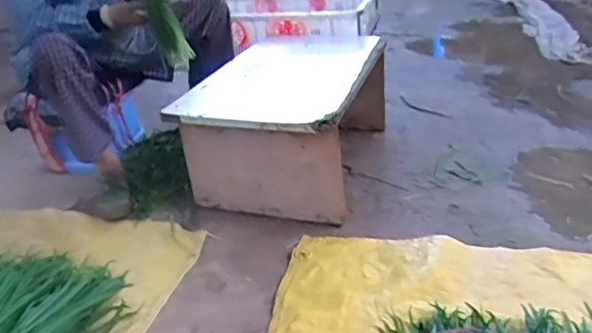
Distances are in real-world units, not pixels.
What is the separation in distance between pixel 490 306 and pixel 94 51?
3.588 feet

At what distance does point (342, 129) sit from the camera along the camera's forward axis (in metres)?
1.811

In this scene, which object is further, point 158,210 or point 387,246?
point 158,210

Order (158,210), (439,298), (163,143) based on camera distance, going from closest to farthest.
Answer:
1. (439,298)
2. (158,210)
3. (163,143)

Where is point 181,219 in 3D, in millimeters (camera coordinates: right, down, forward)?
(-272, 124, 1333)

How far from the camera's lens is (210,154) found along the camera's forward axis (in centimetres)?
126.6

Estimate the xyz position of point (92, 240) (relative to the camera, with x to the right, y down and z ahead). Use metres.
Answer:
(-0.455, 0.166, 1.260)

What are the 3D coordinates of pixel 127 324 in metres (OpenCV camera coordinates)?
(-0.311, 0.290, 1.039)

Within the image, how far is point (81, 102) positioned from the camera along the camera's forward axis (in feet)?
4.226

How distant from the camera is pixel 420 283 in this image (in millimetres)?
1111

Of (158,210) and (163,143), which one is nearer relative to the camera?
(158,210)

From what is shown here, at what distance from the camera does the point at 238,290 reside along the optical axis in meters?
1.115

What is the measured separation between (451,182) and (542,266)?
15.70 inches

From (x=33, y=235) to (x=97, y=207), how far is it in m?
0.164

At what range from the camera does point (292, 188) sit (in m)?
1.292

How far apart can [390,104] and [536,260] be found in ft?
3.009

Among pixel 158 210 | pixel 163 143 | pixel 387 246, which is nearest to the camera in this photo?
pixel 387 246

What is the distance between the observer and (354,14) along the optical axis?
158.0 centimetres

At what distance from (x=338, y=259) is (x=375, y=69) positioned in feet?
1.986

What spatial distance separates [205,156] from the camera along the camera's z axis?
1.275 metres

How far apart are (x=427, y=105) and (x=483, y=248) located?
812mm

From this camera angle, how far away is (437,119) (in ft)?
6.023

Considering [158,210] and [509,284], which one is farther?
[158,210]
